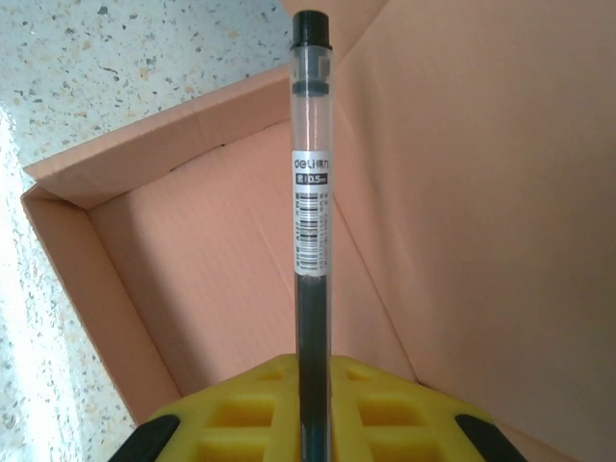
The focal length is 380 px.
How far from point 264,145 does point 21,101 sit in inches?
3.88

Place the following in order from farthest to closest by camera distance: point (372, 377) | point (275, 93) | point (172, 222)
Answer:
point (172, 222)
point (275, 93)
point (372, 377)

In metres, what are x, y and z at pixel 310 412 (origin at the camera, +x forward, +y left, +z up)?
(0.080, 0.000, -0.038)

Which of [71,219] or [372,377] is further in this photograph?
[71,219]

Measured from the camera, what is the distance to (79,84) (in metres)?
0.15

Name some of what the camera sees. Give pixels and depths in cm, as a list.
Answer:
- pen (310, 193): 7.6 cm
- paper box (193, 259): 16.3 cm

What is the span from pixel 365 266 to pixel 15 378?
0.502 feet

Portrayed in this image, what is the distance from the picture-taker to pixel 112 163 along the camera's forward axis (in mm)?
126

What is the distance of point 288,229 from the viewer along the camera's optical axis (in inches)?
6.78

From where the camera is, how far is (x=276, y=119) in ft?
0.54

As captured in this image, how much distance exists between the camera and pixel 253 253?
169mm

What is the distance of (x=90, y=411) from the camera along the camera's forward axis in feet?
0.51

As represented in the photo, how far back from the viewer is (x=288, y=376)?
0.257 feet

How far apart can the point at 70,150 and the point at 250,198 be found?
0.07 m

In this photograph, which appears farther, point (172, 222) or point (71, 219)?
point (172, 222)

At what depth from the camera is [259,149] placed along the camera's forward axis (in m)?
0.17

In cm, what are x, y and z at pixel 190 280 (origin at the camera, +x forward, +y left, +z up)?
(16.2, 5.1, -2.0)

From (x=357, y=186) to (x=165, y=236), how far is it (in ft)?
0.27
